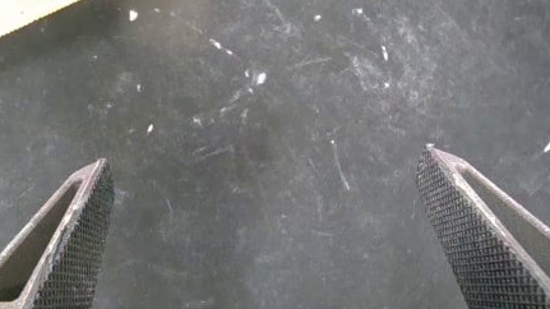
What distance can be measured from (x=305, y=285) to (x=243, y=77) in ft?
0.44

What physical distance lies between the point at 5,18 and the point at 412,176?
0.27 metres

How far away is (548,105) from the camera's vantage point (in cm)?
34.5

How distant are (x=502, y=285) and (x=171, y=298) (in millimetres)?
168

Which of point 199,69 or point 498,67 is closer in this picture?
point 199,69

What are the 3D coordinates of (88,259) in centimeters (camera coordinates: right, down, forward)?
(-4.9, 2.8, 10.2)

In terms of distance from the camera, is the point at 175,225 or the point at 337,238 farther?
the point at 337,238

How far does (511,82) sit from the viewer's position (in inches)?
13.40

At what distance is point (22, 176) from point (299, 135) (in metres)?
0.16

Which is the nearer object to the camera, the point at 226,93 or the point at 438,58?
the point at 226,93

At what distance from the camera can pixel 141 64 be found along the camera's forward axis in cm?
25.0

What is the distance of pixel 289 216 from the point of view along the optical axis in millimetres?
249

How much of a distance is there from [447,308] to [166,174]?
192 millimetres

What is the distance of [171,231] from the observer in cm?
22.5

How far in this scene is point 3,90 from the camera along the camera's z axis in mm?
220

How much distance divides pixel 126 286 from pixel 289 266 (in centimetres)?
9.2

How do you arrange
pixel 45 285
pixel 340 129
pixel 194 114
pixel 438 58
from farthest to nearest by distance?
pixel 438 58 → pixel 340 129 → pixel 194 114 → pixel 45 285

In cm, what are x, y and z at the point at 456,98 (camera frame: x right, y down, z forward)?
(13.0, -4.0, 31.7)

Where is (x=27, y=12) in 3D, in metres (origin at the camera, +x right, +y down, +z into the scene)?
(-0.144, -0.083, 0.230)

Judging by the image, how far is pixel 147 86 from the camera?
24.7 centimetres

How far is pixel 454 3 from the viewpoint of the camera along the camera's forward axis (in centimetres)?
34.7

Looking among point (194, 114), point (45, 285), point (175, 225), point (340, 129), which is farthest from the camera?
point (340, 129)

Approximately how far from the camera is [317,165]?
0.27 meters
